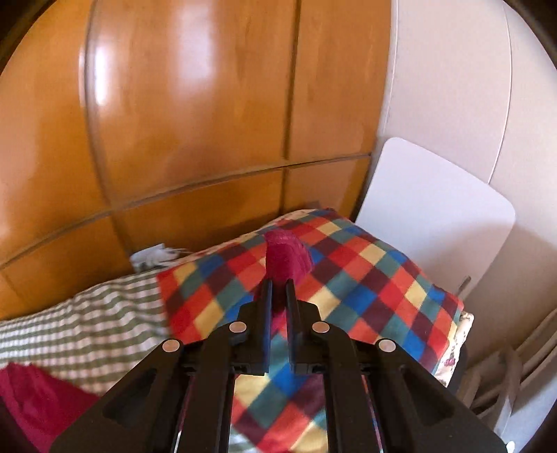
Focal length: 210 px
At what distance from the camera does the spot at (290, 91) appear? about 34.8 centimeters
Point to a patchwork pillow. (366, 286)
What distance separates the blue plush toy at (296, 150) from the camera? can't see any blue plush toy
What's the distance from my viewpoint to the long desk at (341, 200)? not in the image
